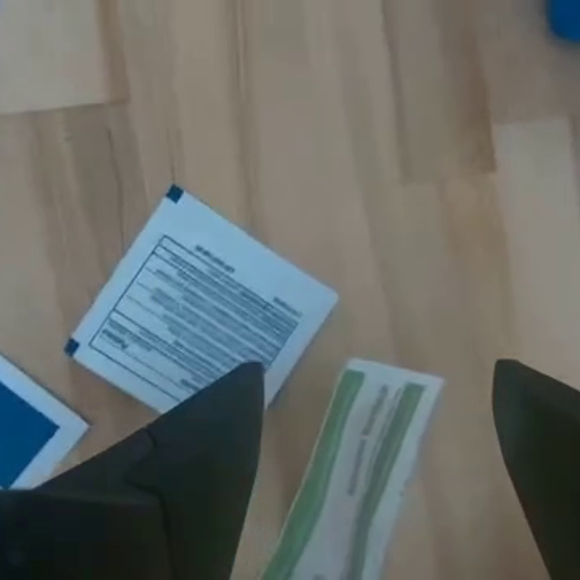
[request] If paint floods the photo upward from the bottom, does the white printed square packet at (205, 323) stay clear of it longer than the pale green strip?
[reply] yes
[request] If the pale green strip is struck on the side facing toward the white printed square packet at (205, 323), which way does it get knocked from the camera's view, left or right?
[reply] right
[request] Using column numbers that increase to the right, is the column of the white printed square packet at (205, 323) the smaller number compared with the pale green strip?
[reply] yes
